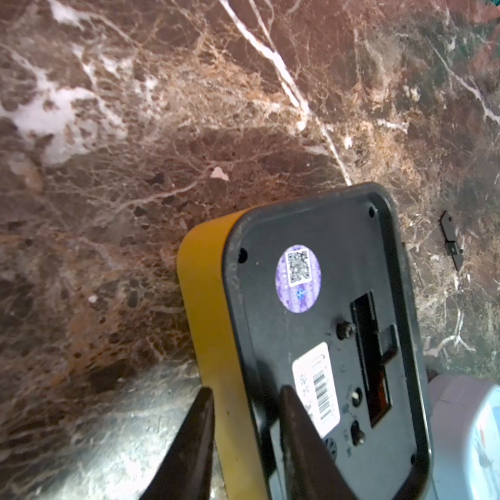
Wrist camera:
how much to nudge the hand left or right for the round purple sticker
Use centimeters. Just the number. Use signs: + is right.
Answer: +2.0
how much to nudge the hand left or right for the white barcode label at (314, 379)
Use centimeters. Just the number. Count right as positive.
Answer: +2.6
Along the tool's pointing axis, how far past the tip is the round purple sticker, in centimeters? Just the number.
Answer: 2.5
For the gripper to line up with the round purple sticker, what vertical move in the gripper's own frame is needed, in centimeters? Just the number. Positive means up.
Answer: +3.0
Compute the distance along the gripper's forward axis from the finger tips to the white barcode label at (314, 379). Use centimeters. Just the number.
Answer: 1.1
